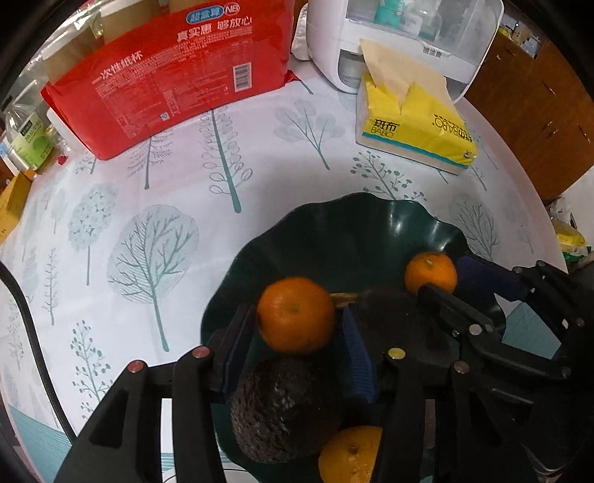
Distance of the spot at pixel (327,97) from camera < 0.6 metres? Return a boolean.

true

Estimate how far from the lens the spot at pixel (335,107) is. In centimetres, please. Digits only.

23.8

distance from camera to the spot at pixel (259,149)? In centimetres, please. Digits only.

20.6

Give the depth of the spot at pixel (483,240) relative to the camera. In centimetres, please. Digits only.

18.6

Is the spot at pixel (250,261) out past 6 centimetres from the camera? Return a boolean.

true

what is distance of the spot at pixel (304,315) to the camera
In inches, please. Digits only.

4.6

